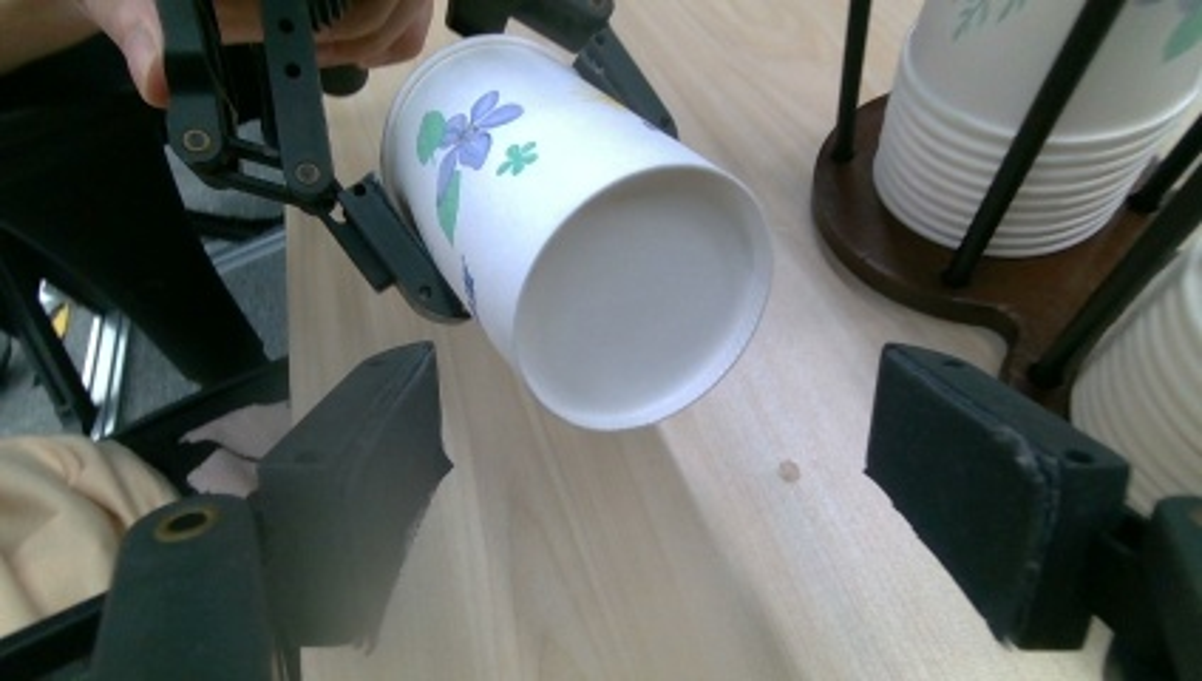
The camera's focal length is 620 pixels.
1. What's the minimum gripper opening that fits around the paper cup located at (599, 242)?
roughly 47 mm
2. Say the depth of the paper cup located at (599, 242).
roughly 101 mm
